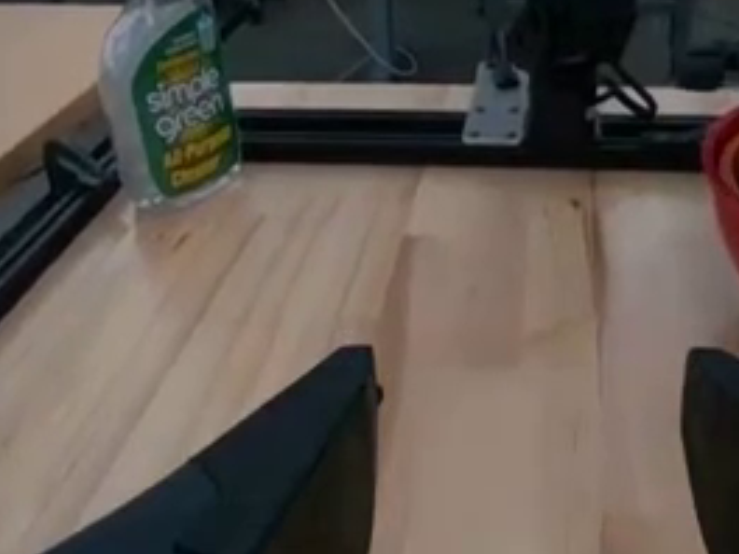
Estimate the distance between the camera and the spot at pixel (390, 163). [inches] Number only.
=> 31
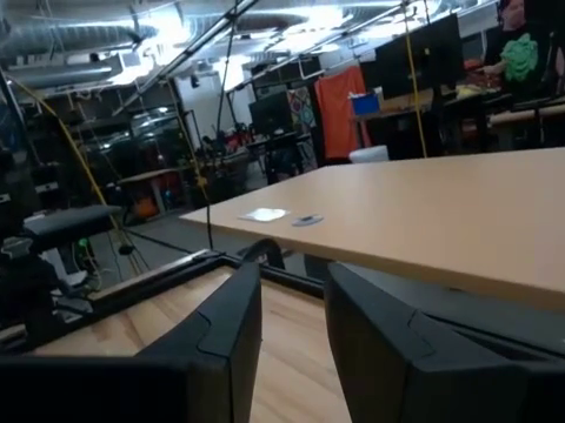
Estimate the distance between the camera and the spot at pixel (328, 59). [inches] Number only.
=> 213
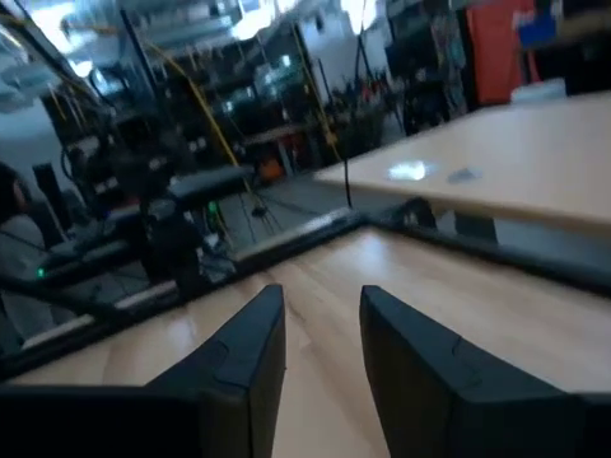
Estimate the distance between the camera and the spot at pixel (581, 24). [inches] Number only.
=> 106
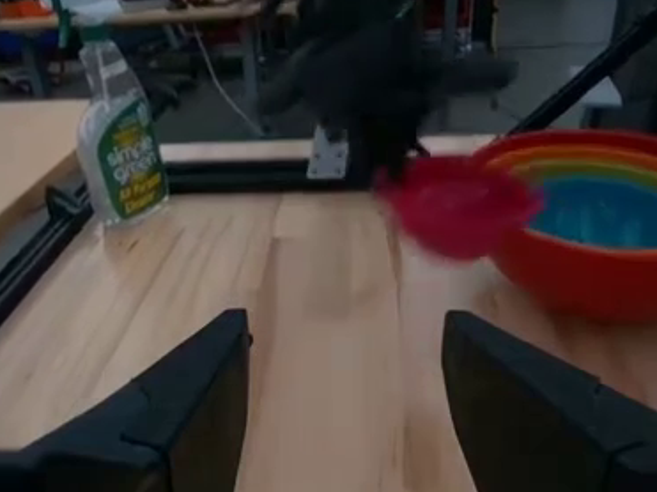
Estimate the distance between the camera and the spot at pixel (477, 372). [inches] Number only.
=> 4
